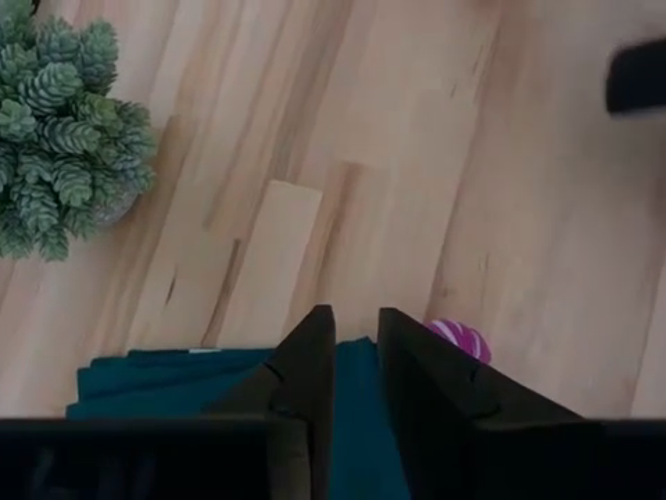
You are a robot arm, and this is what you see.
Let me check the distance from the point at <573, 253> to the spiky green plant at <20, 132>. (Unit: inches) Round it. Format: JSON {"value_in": 14}
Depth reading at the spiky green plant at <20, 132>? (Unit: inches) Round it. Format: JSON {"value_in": 9}
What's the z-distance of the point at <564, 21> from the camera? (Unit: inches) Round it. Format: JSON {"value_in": 13}
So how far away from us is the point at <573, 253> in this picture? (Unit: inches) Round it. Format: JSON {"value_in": 12}
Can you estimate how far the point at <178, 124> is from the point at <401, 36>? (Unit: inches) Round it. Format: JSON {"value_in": 7}
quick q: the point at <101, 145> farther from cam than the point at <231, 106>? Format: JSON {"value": false}
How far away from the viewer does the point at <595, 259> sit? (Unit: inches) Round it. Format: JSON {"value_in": 12}
